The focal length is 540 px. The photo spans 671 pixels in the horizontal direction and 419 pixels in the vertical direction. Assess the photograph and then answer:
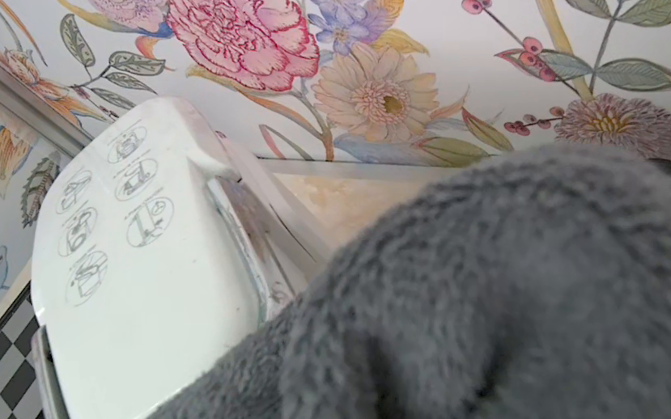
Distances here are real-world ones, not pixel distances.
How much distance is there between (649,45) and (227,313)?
0.28 metres

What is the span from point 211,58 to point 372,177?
179 mm

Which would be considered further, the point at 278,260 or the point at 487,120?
the point at 487,120

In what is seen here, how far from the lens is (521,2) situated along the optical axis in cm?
31.7

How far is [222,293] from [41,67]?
24.07 inches

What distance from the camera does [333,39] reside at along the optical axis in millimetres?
419

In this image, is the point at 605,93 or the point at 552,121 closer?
the point at 605,93

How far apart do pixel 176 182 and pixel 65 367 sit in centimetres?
7.4

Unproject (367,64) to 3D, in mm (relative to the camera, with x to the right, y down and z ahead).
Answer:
(27, -107, 426)

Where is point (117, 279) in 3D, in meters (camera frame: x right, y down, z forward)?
(-0.080, 0.024, 0.215)

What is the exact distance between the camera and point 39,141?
812mm

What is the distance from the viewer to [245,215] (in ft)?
0.72

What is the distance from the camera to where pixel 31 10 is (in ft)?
1.90

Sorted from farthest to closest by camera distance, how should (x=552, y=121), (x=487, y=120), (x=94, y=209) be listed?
(x=487, y=120)
(x=552, y=121)
(x=94, y=209)

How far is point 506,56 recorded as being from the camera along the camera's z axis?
35.6 cm

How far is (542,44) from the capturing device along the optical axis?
336mm

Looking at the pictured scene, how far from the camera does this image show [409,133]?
0.48 m
